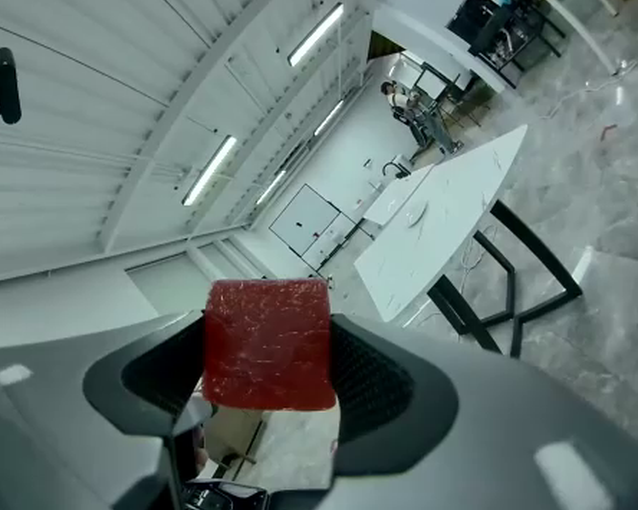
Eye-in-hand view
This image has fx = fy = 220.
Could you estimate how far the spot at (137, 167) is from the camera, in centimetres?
167.8 centimetres
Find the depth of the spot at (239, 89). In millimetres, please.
2238 millimetres
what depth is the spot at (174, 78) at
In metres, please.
1.333 metres
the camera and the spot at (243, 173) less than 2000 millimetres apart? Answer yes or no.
No
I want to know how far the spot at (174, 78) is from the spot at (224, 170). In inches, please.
88.8 inches
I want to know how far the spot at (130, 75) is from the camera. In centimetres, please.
94.8 centimetres
